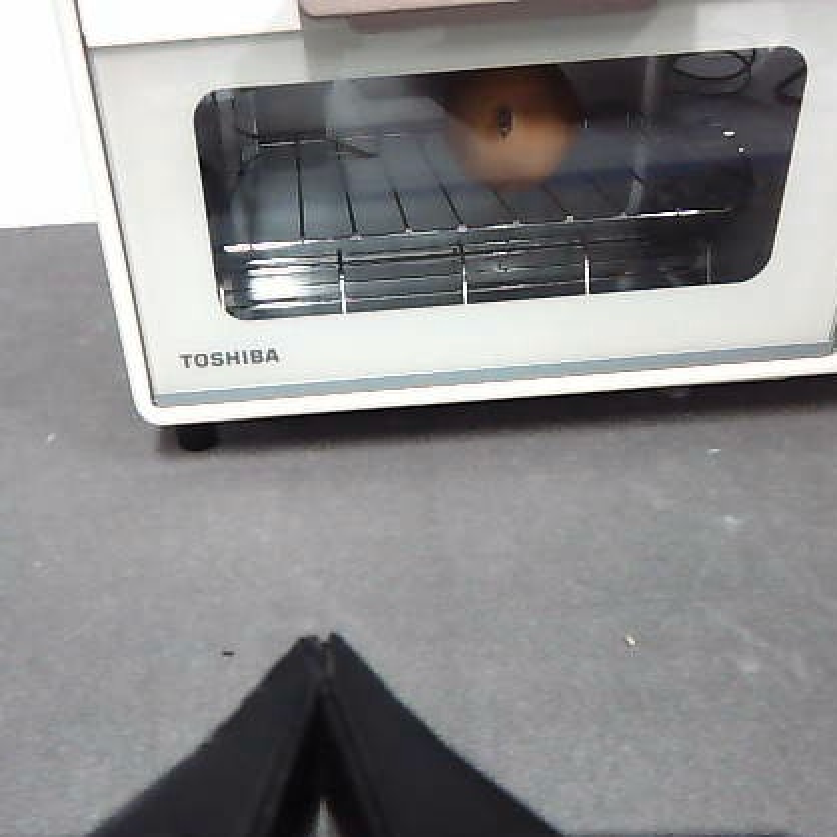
distance gripper fingertips→the cream-white oven? 272 millimetres.
